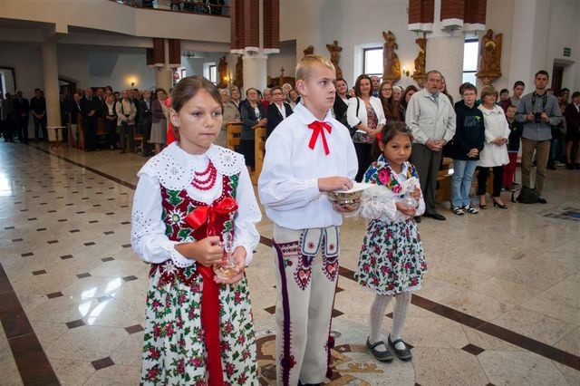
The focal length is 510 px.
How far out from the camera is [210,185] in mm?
1850

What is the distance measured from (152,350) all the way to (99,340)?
5.11 ft

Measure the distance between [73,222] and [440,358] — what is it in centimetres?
487

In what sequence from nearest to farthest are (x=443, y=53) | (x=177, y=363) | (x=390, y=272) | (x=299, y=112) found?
(x=177, y=363) → (x=299, y=112) → (x=390, y=272) → (x=443, y=53)

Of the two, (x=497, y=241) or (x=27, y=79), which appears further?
(x=27, y=79)

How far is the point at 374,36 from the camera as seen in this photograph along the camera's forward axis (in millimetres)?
14273

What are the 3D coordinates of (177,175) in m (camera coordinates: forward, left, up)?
(1.81, 0.40, 0.06)

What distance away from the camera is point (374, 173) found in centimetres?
290

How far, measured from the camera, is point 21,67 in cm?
1866

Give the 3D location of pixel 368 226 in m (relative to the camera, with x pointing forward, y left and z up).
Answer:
(2.91, -0.45, -0.19)

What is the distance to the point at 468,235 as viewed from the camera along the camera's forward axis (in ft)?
18.1

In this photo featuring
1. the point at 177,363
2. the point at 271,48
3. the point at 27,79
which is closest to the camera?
the point at 177,363

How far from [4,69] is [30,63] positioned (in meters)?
0.90

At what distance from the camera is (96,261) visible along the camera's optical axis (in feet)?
15.6

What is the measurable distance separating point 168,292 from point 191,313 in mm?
118

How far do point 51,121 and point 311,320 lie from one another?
52.4 feet

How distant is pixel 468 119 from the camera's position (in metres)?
6.42

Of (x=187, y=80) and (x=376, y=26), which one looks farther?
(x=376, y=26)

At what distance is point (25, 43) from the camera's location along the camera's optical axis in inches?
703

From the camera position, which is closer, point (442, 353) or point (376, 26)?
point (442, 353)

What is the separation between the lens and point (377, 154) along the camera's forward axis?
11.8 feet

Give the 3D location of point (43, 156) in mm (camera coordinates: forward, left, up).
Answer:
(13172, 6402, 952)

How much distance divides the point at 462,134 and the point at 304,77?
4693 mm
